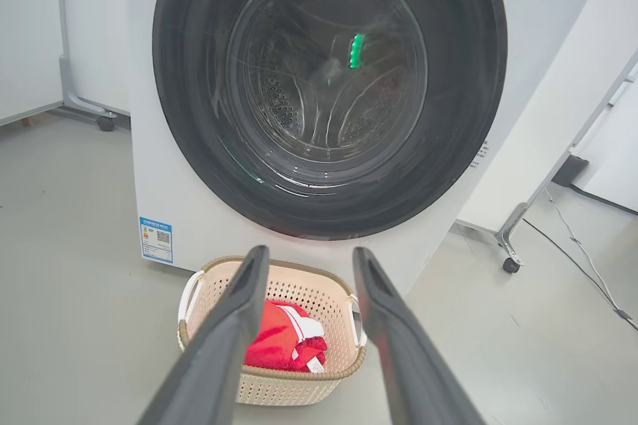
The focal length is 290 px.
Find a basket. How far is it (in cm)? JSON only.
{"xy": [304, 285], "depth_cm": 54.3}
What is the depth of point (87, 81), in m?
0.954
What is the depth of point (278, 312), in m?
0.454
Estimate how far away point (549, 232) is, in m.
1.546
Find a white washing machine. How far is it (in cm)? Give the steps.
Location: (314, 102)
Endpoints: (133, 146), (481, 146)
Span in pixels = 481 − 133 = 348 px
Actual span ≈ 53.7 cm
Distance from the camera = focal length × actual span ÷ span in pixels = 290 × 53.7 ÷ 348 = 44.8 cm
